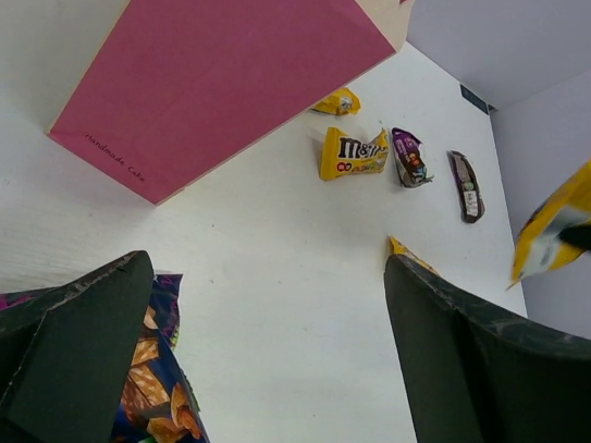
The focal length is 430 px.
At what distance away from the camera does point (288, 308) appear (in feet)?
1.49

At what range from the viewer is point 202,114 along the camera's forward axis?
277 mm

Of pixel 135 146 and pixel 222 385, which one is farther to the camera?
pixel 222 385

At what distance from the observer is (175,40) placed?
0.769 ft

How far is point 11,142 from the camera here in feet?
1.06

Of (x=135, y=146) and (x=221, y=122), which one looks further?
(x=135, y=146)

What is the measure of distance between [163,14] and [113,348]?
0.586 ft

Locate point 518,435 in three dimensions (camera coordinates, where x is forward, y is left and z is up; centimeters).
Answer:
(6.8, -3.5, -3.4)

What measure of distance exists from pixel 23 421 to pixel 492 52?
0.94m

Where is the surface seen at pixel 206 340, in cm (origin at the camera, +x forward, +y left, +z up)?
(38.5, 8.1, -10.7)

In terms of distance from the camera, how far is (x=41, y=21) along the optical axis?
362 mm

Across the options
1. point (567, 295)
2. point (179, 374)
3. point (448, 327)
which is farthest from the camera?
point (567, 295)

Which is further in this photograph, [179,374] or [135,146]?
[135,146]

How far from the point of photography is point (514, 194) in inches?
36.69

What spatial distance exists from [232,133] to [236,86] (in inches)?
1.56

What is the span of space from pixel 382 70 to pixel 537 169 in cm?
43.8

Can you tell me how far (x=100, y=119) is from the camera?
0.31 m

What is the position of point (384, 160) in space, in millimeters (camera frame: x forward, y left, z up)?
(608, -126, 86)

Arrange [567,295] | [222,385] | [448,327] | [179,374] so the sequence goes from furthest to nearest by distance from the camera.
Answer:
[567,295]
[222,385]
[179,374]
[448,327]

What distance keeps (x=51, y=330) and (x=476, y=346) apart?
8.3 centimetres

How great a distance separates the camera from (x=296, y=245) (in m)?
0.48

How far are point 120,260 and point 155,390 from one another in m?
0.16

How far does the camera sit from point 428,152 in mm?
733
